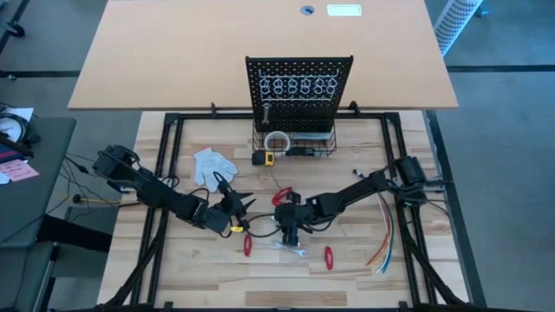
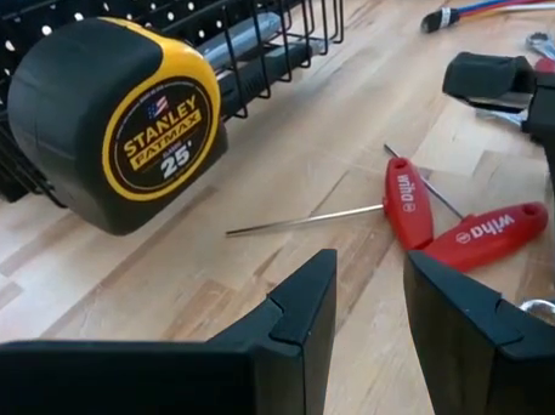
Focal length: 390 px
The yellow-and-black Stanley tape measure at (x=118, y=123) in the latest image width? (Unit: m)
0.082 meters
